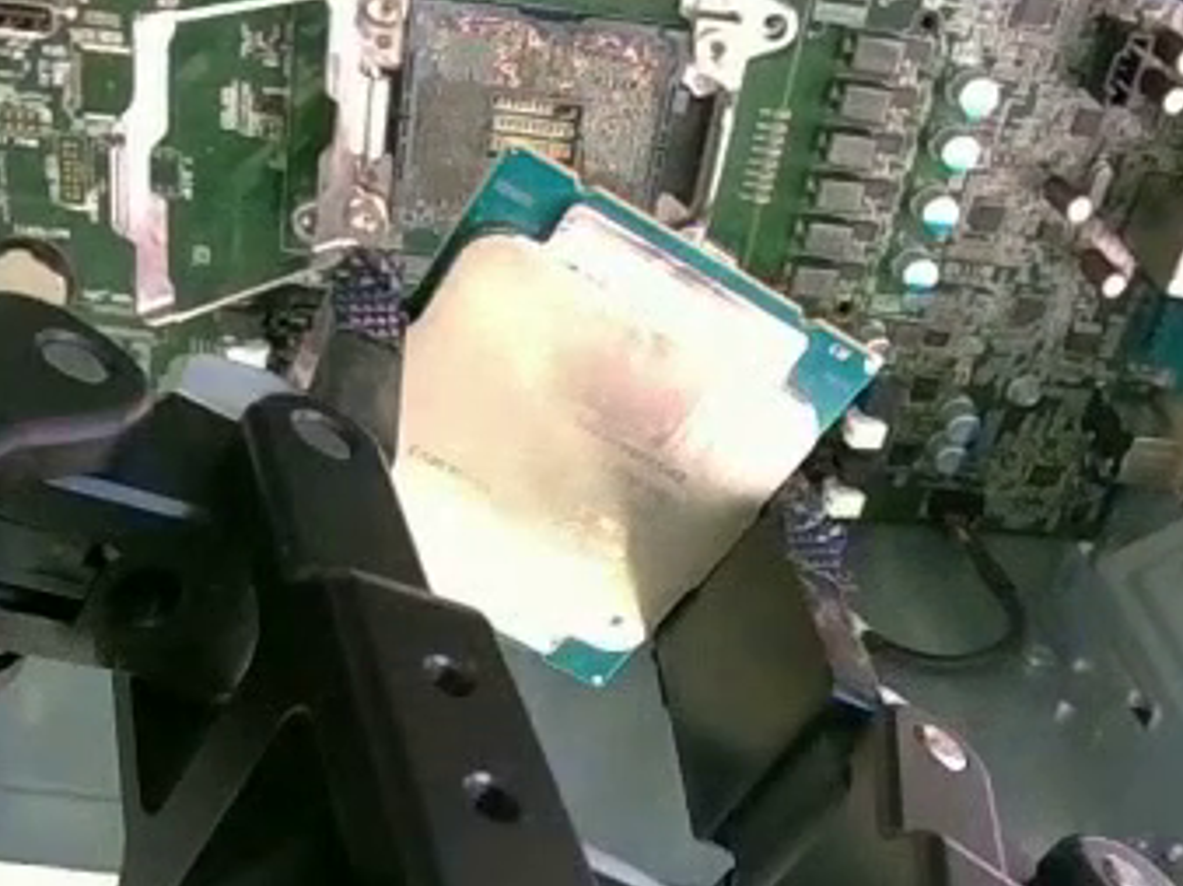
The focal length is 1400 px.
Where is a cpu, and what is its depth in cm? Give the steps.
Location: (621, 435)
Edges: (410, 316), (744, 528)
Apparent size = sqrt((744 - 410)**2 + (528 - 316)**2) = 396 px
Physical size ~ 4.2 cm
Depth = focal length * physical size / apparent size = 1400 * 4.2 / 396 = 14.8 cm
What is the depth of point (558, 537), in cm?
14.8
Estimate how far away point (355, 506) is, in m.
0.10
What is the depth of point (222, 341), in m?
0.34
